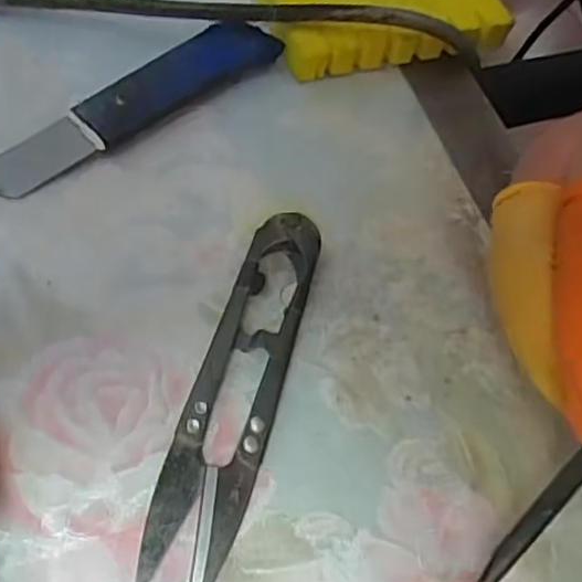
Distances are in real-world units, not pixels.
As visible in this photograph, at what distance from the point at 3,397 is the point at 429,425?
10.7 centimetres

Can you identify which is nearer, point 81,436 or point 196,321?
point 81,436

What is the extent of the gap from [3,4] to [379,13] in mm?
132

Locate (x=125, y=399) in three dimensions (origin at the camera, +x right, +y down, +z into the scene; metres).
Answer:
(-0.042, 0.027, 0.168)

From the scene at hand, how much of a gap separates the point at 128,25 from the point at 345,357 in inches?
5.62

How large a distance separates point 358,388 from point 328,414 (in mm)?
11

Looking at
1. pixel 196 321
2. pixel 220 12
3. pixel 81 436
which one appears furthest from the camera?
pixel 220 12

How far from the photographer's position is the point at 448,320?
194 millimetres

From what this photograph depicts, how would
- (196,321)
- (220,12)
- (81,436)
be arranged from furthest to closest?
(220,12)
(196,321)
(81,436)

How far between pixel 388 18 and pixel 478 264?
0.087 metres

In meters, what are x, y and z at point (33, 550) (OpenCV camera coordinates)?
(-0.058, 0.059, 0.149)

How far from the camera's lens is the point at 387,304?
19.4 centimetres

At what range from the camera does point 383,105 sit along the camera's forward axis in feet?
0.770

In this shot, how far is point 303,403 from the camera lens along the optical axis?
0.576 ft

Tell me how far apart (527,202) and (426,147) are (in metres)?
0.068

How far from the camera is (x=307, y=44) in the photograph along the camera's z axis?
227 mm

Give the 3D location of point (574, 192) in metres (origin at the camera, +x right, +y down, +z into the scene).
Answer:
(0.061, -0.021, 0.154)

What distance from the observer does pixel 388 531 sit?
16.4 cm

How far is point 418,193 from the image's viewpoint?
0.706 ft

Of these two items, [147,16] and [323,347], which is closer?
[323,347]

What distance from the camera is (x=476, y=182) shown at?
8.72 inches

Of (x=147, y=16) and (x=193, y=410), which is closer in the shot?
(x=193, y=410)

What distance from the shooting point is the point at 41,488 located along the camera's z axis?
0.155 meters
